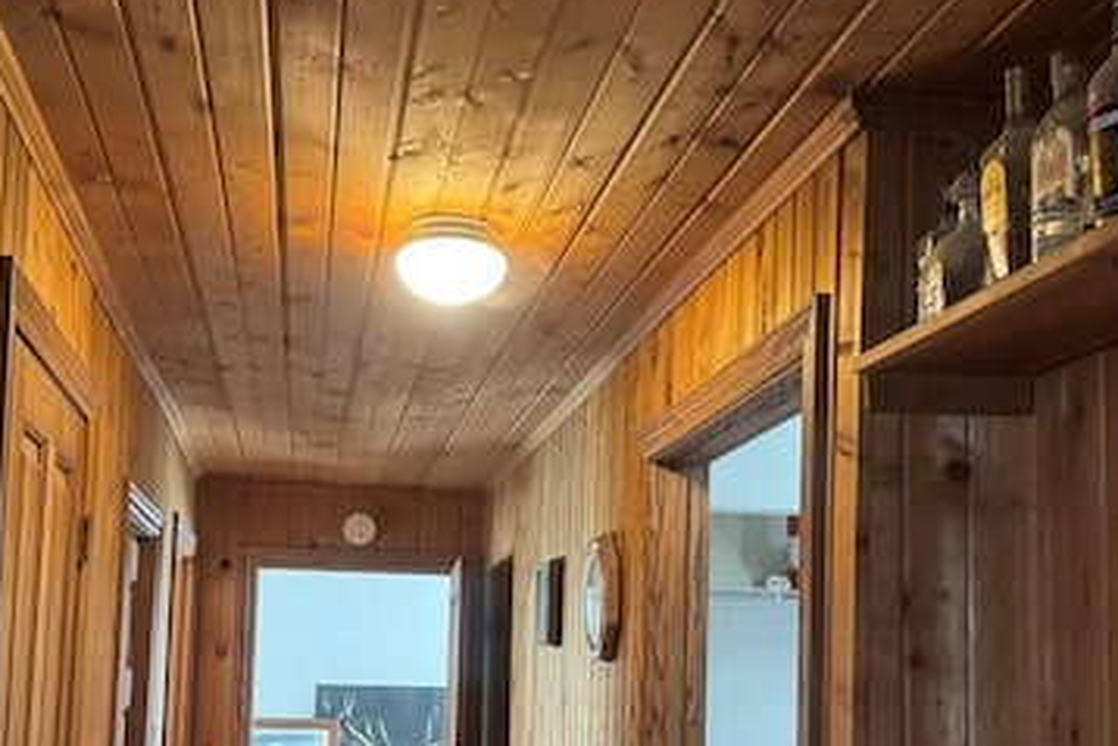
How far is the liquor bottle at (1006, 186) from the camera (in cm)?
139.2
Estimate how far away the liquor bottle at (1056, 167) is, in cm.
129.4
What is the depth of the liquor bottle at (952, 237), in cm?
151.3
